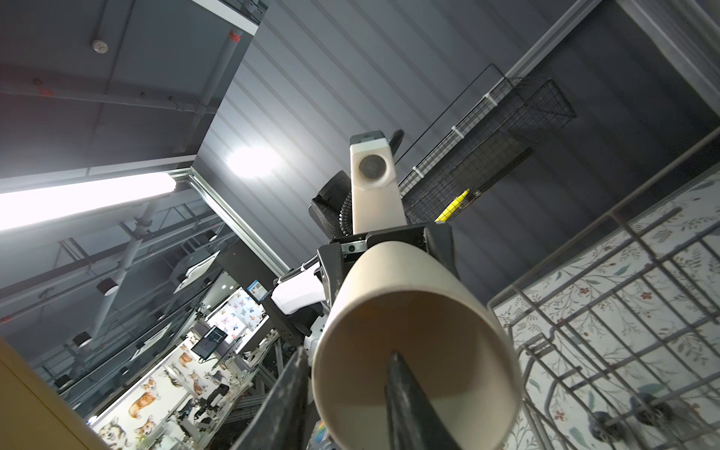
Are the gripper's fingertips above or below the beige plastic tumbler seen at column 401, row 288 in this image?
below
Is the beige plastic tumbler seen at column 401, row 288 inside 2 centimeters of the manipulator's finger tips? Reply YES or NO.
NO
